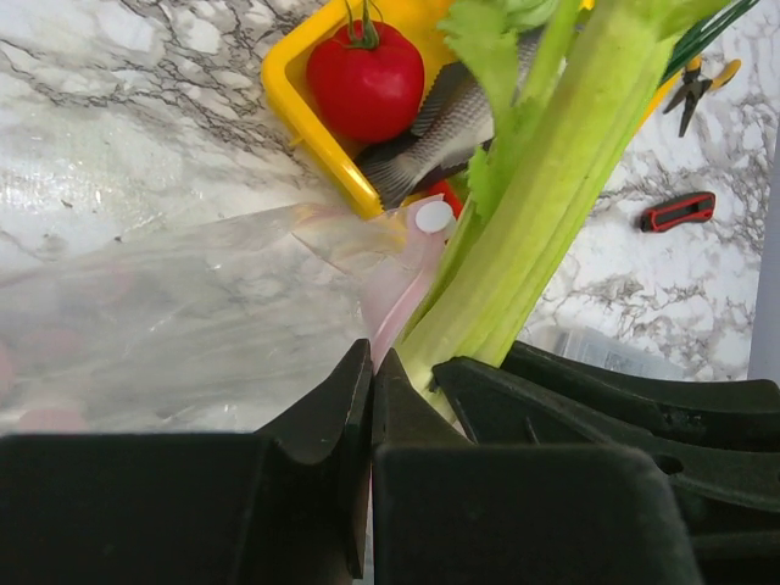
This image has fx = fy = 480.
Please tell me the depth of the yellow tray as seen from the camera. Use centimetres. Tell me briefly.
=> Estimated at 29.5 cm.
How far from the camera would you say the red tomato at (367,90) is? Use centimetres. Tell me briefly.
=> Roughly 29.9 cm from the viewpoint.
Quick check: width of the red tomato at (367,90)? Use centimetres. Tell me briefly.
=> Somewhere near 7.5 cm.
